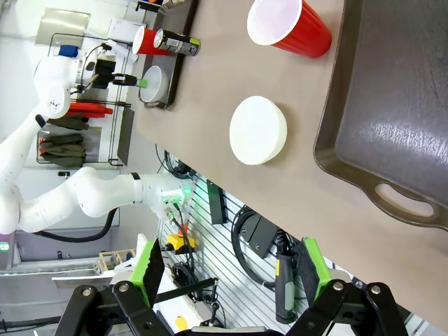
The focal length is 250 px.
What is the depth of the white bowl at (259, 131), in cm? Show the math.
True span ~ 10.9 cm
Opposite edges: (258, 96), (258, 164)
Apparent span = 164 - 96 = 68 px
Distance from the camera = focal length * true span / apparent span = 250 * 10.9 / 68 = 40.1 cm
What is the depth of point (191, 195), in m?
0.913
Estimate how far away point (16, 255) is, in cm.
229.5
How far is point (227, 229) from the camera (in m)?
0.761
